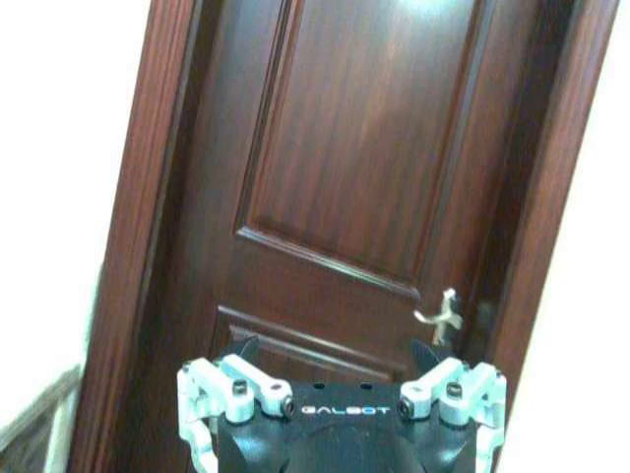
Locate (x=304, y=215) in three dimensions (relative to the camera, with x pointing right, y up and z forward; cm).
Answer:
(-2.9, 3.8, 67.5)

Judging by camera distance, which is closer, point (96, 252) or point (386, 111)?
point (96, 252)

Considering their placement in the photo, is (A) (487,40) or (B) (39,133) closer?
(B) (39,133)

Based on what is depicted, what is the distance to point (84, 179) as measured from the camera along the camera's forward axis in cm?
52.1

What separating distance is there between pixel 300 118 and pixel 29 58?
0.443 metres

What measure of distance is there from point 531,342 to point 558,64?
42.6 centimetres

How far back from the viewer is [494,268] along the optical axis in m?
0.684

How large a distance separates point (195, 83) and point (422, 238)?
0.519 m

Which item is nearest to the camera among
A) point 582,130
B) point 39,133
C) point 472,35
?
point 39,133

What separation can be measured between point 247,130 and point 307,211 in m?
0.172

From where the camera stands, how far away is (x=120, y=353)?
0.540 metres

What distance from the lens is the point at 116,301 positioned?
0.531m

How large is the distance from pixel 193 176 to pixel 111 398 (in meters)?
0.326

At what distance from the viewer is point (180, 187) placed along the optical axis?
1.999 feet

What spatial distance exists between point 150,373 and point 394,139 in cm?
61.8

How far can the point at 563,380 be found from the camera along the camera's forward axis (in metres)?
0.673

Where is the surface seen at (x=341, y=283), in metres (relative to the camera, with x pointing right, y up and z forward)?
(0.049, -0.070, 0.691)

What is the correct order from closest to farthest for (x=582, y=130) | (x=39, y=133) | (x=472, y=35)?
(x=39, y=133) < (x=582, y=130) < (x=472, y=35)

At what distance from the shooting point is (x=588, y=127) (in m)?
0.644

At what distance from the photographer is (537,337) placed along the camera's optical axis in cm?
65.8

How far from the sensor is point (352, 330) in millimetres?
701

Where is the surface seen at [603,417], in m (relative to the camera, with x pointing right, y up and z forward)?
(0.617, -0.288, 0.690)

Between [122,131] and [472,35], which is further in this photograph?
[472,35]
